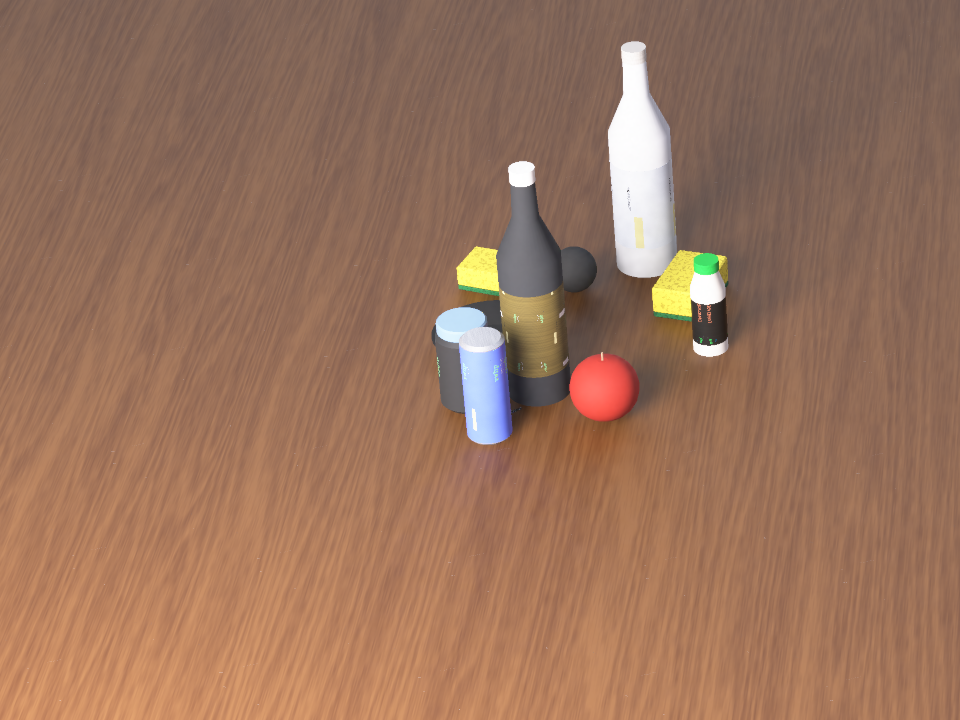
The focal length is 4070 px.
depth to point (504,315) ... 16 ft
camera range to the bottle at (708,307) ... 16 ft
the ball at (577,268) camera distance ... 16 ft
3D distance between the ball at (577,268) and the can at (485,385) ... 1 ft
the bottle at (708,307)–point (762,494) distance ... 1 ft
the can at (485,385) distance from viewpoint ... 15 ft
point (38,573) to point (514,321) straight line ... 2 ft
